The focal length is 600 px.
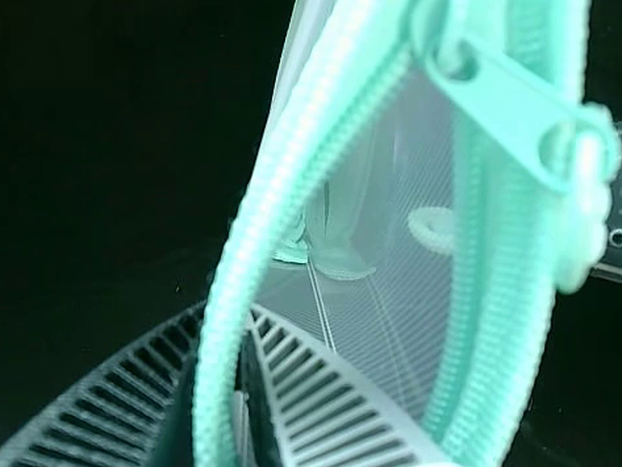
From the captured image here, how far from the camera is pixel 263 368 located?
10.6 cm

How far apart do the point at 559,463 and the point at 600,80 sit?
0.520ft

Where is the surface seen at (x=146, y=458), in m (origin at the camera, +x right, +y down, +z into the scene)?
(-0.024, 0.032, 0.085)

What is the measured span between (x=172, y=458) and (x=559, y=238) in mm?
71

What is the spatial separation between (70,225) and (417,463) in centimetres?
23.7

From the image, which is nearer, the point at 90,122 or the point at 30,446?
the point at 30,446

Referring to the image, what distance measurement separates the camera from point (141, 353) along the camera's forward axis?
0.11 metres

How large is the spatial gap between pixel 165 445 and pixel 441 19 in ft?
0.25

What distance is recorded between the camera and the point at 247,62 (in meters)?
0.26

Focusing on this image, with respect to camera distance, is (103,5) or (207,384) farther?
(103,5)

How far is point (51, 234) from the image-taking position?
281 millimetres

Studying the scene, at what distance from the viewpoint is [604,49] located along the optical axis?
0.804 ft

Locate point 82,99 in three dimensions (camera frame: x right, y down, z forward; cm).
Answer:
(-10.7, -6.3, 27.3)

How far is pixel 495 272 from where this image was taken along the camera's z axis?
10.6cm

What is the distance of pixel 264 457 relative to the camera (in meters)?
0.10

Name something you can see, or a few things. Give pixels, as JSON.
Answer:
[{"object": "teal mesh pouch", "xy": [387, 307]}]

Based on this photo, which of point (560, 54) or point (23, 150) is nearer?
point (560, 54)

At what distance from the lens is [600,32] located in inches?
9.64
